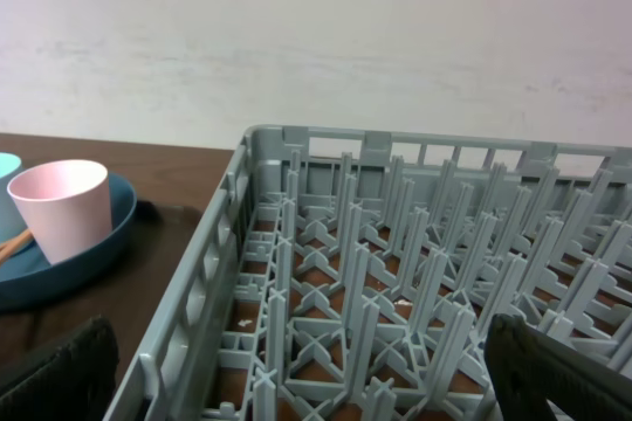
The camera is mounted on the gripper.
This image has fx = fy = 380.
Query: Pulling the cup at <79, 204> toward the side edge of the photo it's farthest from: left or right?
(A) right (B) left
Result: A
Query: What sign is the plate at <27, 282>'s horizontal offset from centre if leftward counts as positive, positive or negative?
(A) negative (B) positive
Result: B
